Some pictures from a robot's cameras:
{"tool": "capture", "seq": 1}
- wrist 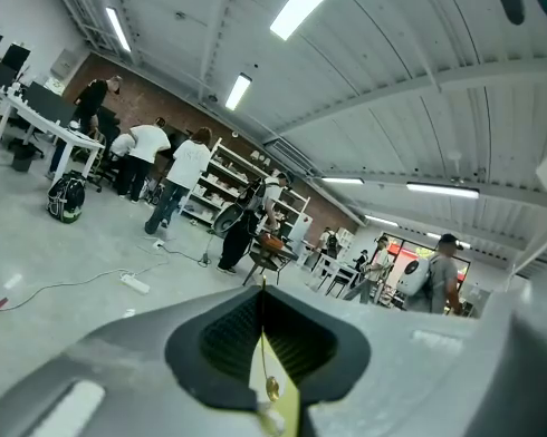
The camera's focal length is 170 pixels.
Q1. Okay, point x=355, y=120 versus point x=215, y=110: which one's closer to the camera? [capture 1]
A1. point x=355, y=120

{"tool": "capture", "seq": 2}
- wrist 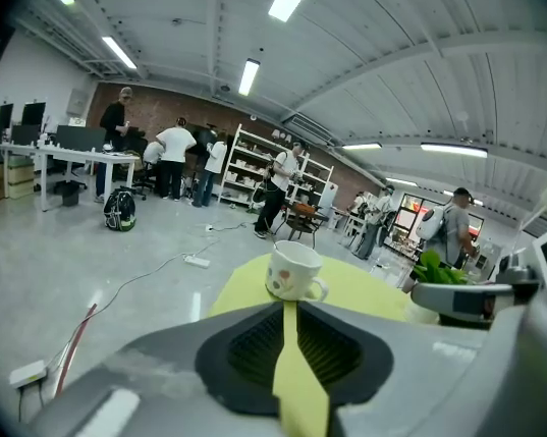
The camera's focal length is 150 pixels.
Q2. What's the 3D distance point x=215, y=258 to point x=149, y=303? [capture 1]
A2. around 147 cm

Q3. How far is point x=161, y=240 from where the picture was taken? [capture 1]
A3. around 197 cm

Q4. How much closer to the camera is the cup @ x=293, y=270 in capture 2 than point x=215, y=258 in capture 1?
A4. 222 cm

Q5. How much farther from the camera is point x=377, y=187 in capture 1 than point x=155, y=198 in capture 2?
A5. 129 cm

